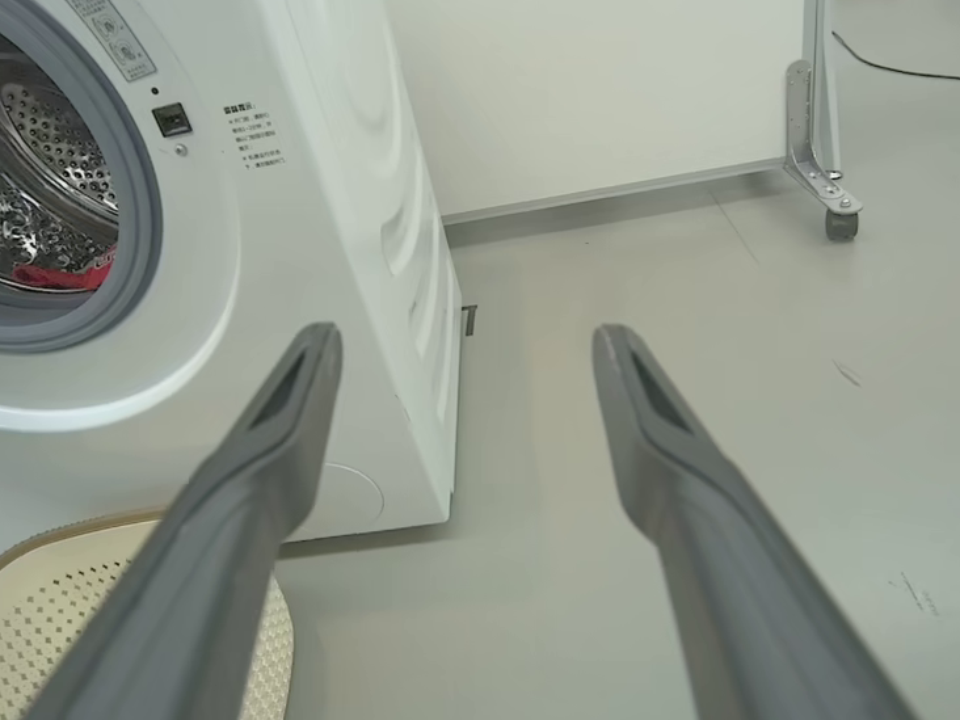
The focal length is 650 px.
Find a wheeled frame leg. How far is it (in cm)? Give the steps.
Position in the image: (816, 177)
Endpoints: (785, 83), (842, 240)
Span in pixels = √((842 − 785)² + (240 − 83)²) = 167 px
Real span ≈ 25.6 cm
Distance = focal length × real span ÷ span in pixels = 650 × 25.6 ÷ 167 = 99.6 cm
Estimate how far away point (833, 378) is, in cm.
73.1
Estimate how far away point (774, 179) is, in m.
1.152
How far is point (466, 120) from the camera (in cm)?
101.0
